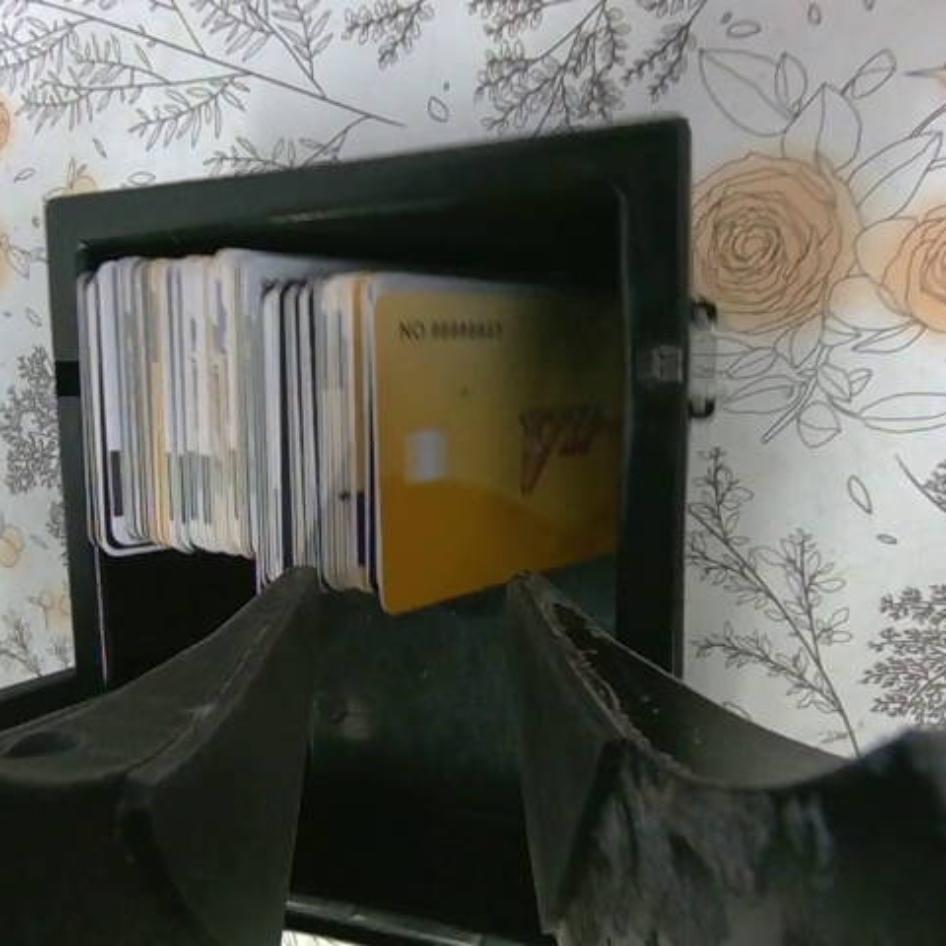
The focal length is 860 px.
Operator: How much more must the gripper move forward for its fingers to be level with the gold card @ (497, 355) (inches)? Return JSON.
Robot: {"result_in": 1.3}
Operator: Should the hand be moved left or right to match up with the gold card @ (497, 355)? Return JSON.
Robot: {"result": "right"}
